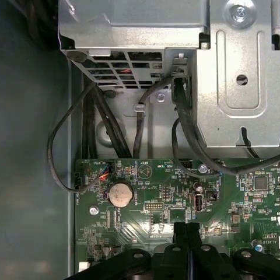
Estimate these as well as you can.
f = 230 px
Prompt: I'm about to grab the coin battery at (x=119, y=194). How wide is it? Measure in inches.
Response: 0.8 inches.

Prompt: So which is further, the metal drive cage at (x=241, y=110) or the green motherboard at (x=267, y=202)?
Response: The green motherboard.

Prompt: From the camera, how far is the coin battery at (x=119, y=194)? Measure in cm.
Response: 19.4 centimetres.

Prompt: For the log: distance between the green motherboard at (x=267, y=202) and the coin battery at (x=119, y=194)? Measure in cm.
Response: 12.9 centimetres.

